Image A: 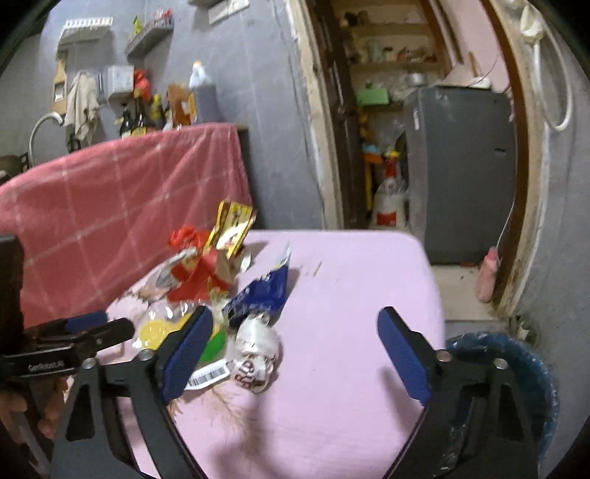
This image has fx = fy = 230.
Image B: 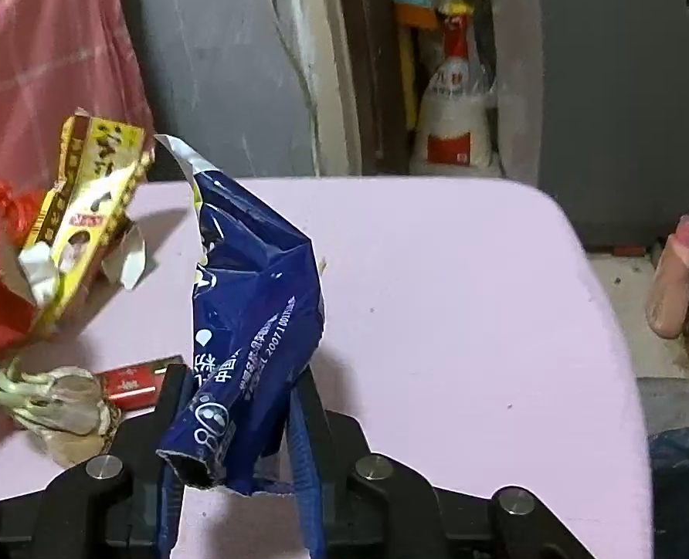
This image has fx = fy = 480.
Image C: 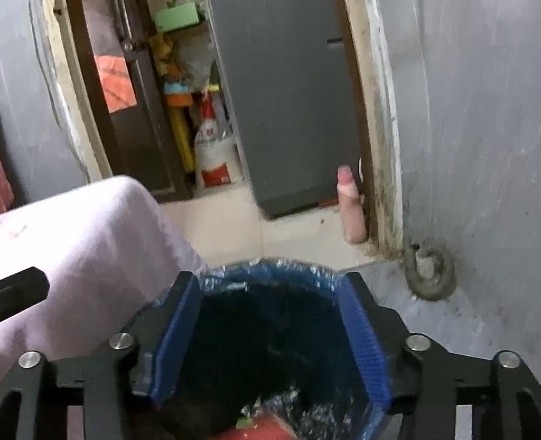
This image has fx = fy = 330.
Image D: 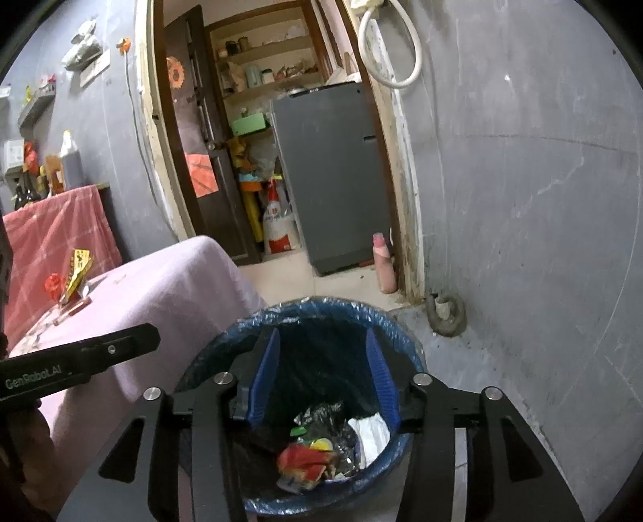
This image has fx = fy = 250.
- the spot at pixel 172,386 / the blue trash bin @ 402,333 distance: 24.8 centimetres
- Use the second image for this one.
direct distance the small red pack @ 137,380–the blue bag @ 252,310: 9.6 centimetres
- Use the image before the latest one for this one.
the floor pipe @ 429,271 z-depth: 75.4 centimetres
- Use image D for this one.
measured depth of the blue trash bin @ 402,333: 23.6 centimetres
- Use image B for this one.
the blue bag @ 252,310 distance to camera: 11.1 centimetres
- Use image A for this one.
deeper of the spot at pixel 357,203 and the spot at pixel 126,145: The spot at pixel 357,203
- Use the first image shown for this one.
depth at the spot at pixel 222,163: 54.7 centimetres
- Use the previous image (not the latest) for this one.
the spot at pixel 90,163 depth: 69.8 centimetres
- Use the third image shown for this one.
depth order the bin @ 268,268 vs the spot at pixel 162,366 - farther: The bin @ 268,268
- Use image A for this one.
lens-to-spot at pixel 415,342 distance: 7.3 centimetres
